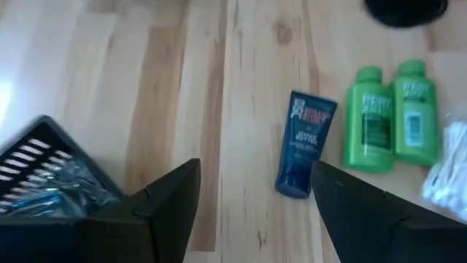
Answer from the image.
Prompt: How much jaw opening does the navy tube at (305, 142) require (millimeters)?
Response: Around 34mm, I'd say.

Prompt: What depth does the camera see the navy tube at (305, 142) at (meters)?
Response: Around 0.201m.

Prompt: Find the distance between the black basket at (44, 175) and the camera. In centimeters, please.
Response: 19.1cm from the camera.

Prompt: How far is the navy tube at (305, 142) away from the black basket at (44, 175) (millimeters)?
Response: Roughly 218mm.

